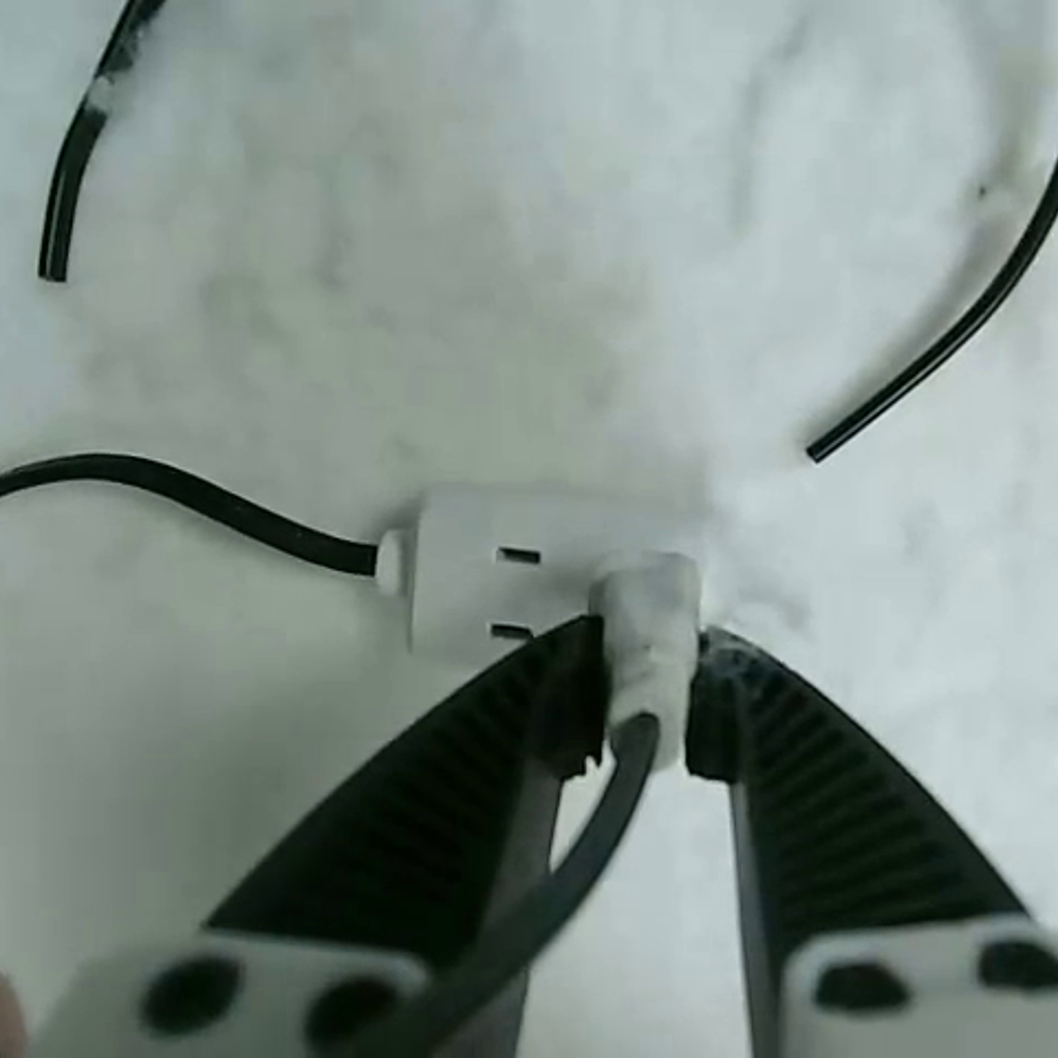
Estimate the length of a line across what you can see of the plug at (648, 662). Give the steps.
True size: about 1.2 cm
Endpoints: (607, 662), (697, 662)
Size in pixels = 697 - 607 = 90 px
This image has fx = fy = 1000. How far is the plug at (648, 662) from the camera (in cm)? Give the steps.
Distance from the camera = focal length * true size / size in pixels = 1000 * 1.2 / 90 = 13.3 cm
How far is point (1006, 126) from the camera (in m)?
0.155
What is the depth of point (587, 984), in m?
0.177
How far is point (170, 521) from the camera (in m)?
0.175
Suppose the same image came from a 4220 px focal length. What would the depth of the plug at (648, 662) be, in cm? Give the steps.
Distance from the camera = focal length * true size / size in pixels = 4220 * 1.2 / 90 = 56.3 cm
